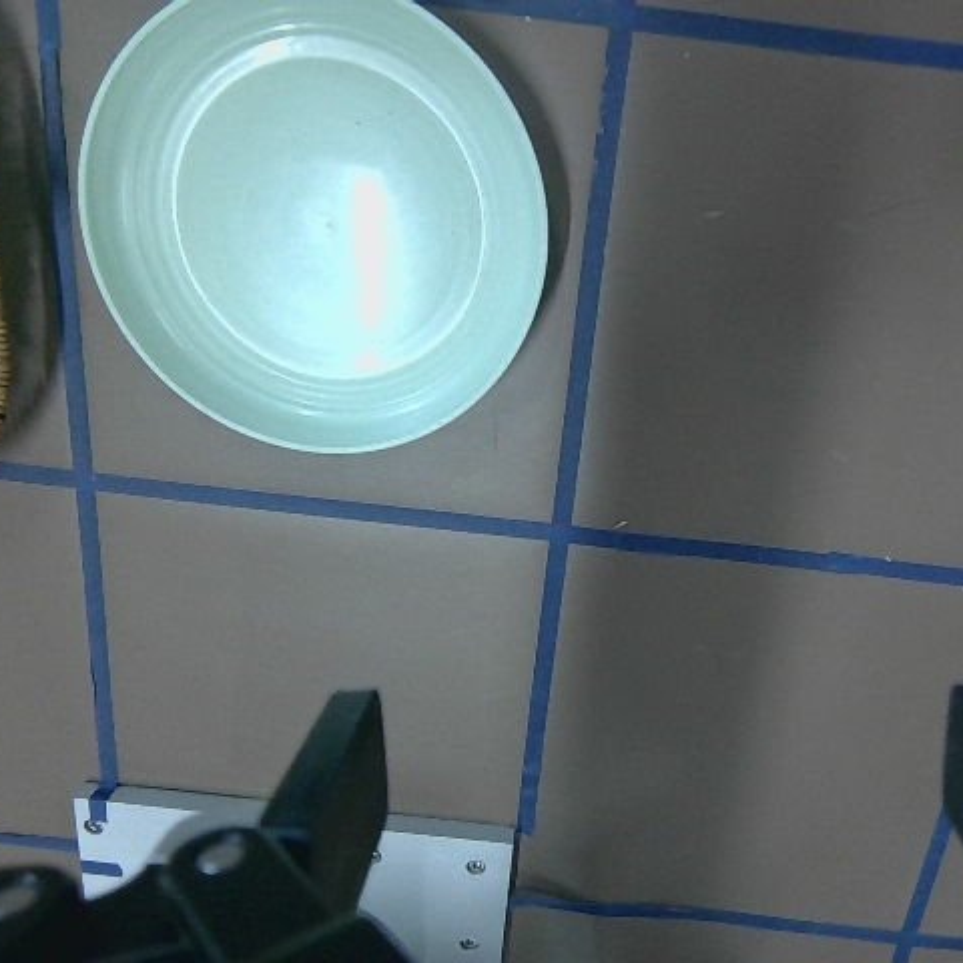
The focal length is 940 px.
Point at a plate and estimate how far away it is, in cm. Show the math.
Pixel: (313, 221)
Edges: (81, 226), (546, 226)
Apparent size = 546 - 81 = 465 px
Actual size ≈ 19.6 cm
Distance from the camera = focal length * actual size / apparent size = 940 * 19.6 / 465 = 39.6 cm
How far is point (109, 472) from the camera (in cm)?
46.2
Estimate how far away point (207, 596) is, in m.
0.487
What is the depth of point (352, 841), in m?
0.126
